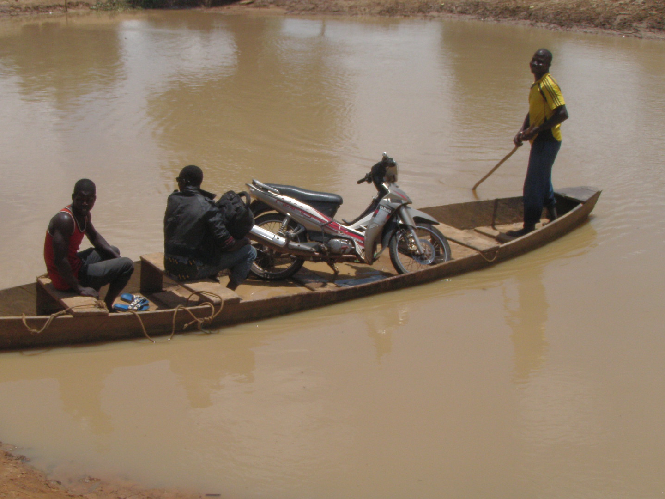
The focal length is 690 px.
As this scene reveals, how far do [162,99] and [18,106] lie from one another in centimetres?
273

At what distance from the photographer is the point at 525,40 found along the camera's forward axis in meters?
21.9

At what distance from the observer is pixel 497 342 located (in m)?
5.55

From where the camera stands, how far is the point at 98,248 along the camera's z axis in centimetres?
530

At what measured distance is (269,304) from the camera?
5518 mm

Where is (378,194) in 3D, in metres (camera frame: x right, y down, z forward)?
(0.43, -0.52, 6.58)

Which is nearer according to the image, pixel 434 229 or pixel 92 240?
pixel 92 240

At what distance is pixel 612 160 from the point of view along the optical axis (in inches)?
430

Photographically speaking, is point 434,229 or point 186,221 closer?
point 186,221

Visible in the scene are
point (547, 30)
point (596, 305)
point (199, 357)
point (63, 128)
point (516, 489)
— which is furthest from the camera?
point (547, 30)

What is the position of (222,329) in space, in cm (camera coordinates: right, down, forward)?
(-87, 63, 545)

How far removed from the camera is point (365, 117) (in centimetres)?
1299

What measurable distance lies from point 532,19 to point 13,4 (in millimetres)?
20152

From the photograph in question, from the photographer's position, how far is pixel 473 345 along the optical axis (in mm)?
5467

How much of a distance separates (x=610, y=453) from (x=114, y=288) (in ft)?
11.8

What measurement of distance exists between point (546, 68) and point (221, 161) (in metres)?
4.95

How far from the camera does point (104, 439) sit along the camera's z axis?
4.10 m

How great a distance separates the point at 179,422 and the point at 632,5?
2380 centimetres

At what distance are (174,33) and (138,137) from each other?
43.8 feet

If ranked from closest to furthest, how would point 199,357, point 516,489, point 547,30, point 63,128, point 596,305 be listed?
point 516,489 < point 199,357 < point 596,305 < point 63,128 < point 547,30

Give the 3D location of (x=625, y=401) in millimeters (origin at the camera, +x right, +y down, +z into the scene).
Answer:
(1945, 1011, 4754)

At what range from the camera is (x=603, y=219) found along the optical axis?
847cm

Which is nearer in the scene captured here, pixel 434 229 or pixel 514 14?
pixel 434 229
